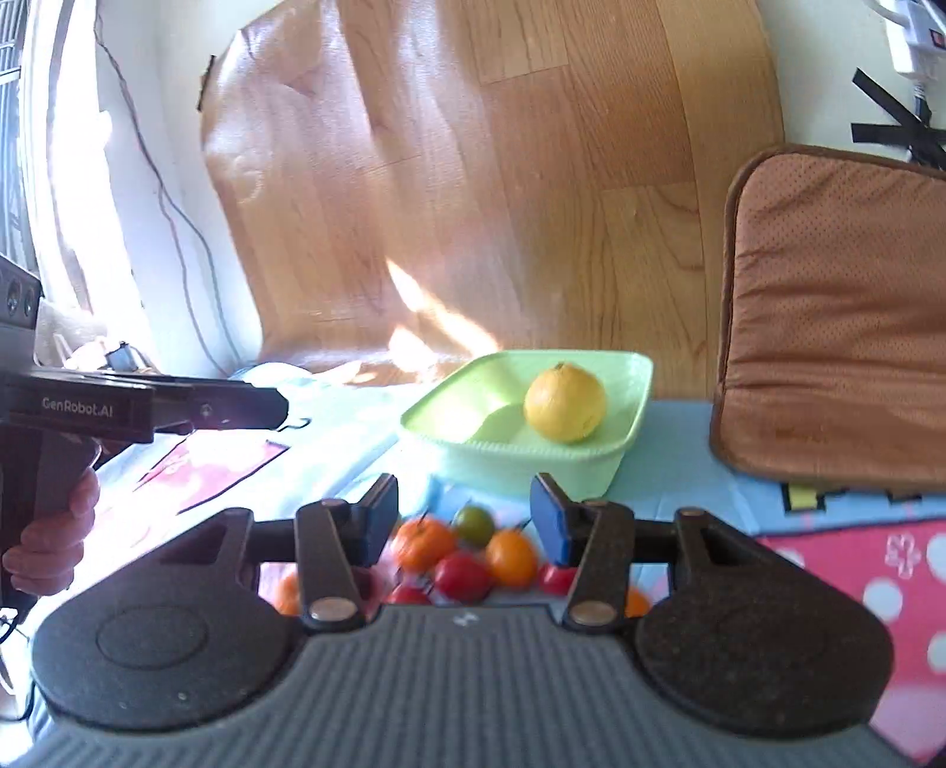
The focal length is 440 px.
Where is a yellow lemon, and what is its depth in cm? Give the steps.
Location: (566, 403)
Endpoints: (543, 436), (587, 371)
Size in pixels = √((587 − 543)² + (436 − 371)²) = 78 px
Physical size ≈ 6.1 cm
Distance = focal length × physical size ÷ size in pixels = 440 × 6.1 ÷ 78 = 34.4 cm
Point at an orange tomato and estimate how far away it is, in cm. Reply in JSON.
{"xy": [510, 556], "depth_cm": 22.4}
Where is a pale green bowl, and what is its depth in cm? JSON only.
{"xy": [497, 449], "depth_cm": 27.0}
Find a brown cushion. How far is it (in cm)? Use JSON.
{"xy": [832, 385], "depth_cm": 30.3}
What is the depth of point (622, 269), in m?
0.40
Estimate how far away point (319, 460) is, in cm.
40.2
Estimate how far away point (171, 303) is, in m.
0.70
